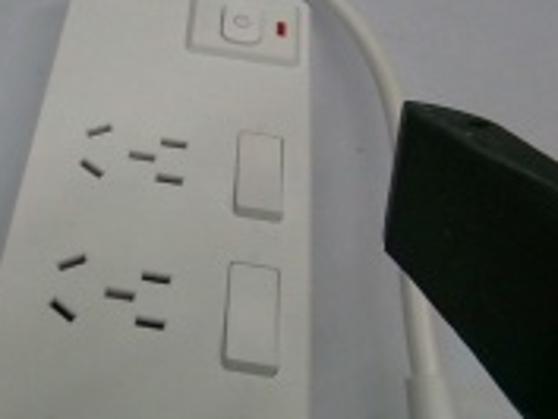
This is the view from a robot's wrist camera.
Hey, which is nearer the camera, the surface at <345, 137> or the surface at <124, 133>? surface at <124, 133>
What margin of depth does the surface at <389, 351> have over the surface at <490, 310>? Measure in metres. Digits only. 0.126
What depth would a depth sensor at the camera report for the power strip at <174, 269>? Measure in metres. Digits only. 0.190
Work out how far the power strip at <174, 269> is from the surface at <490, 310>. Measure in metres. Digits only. 0.108
